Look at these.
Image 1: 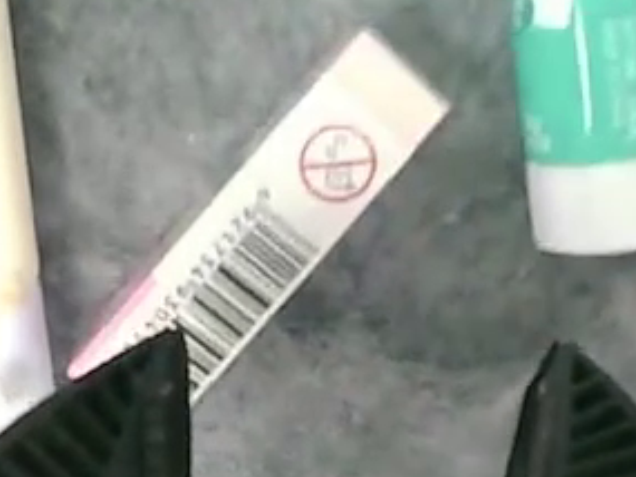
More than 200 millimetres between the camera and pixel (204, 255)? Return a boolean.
false
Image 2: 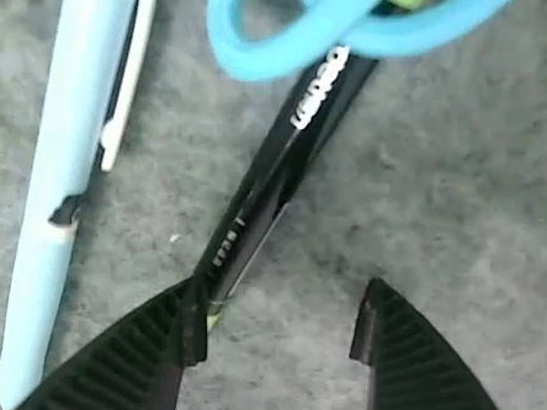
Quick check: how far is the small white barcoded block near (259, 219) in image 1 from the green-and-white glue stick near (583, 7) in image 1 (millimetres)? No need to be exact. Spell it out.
fifty-one millimetres
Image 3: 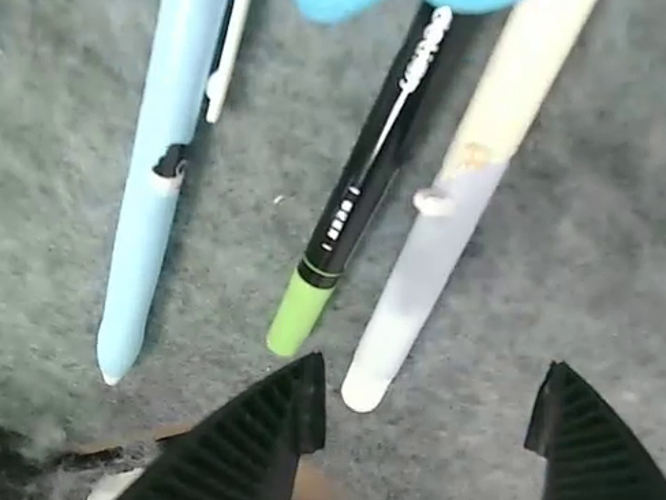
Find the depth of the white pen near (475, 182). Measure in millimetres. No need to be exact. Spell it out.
one hundred thirty-five millimetres
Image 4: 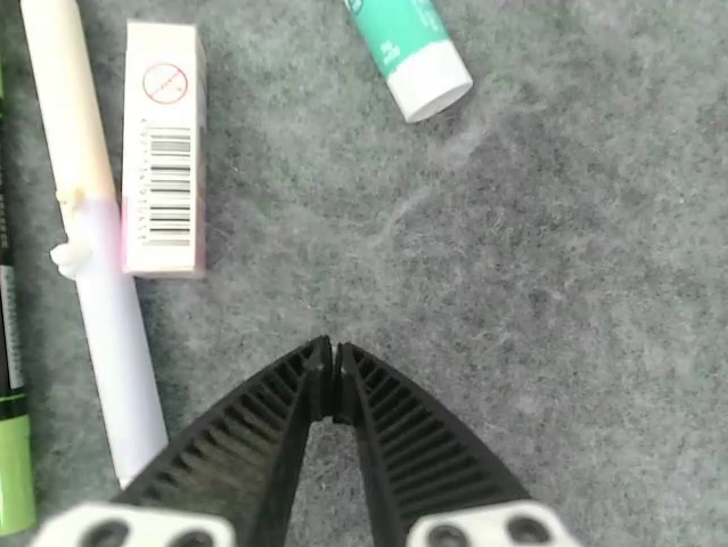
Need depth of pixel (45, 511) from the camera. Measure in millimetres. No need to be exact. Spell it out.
one hundred thirty-eight millimetres
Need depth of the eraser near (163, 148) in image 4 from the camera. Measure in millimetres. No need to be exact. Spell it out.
one hundred thirty-eight millimetres
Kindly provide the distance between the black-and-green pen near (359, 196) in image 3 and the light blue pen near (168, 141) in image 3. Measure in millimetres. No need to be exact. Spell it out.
forty-two millimetres
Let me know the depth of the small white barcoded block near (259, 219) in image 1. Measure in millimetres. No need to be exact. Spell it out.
one hundred forty-two millimetres
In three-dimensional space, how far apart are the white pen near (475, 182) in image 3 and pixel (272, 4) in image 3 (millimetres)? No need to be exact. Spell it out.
fifty-five millimetres
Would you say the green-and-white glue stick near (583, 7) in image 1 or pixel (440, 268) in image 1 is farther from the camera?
pixel (440, 268) in image 1
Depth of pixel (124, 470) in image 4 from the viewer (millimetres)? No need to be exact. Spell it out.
one hundred thirty-two millimetres
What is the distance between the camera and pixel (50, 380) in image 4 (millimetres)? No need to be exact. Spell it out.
one hundred forty-one millimetres
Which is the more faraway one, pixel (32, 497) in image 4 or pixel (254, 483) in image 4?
pixel (32, 497) in image 4
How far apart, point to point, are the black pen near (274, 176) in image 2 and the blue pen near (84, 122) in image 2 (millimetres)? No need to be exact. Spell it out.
forty millimetres
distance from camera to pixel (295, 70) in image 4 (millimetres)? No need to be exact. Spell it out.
one hundred fifty-seven millimetres
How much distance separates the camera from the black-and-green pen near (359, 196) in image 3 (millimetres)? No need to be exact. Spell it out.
one hundred thirty-nine millimetres
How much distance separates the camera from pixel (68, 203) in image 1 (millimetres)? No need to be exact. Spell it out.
one hundred forty-six millimetres
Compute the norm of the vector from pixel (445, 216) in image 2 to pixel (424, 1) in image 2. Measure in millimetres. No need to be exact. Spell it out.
forty-eight millimetres
